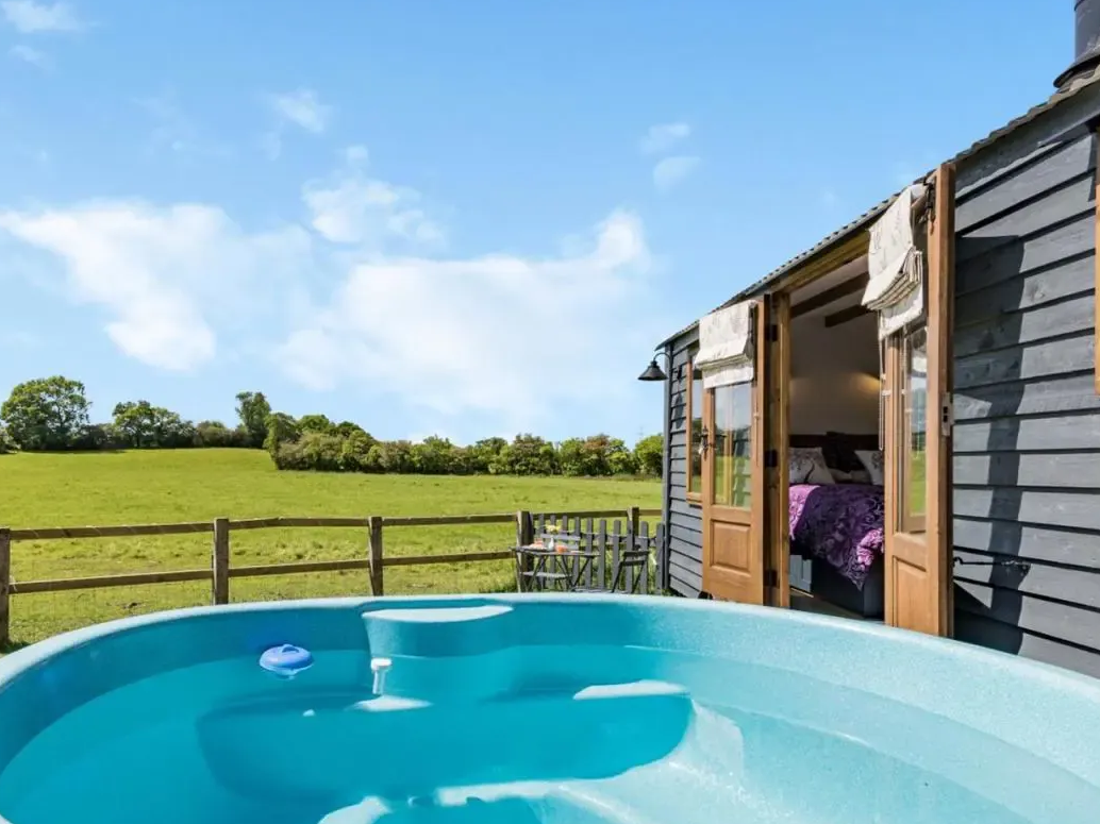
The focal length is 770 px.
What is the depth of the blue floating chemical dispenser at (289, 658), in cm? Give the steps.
Edges: (261, 653), (310, 666)
Real size ≈ 22.3 cm
Size in pixels = sqrt((310 - 261)^2 + (666 - 653)^2) = 51 px
Distance = focal length * real size / size in pixels = 770 * 22.3 / 51 = 336.7 cm
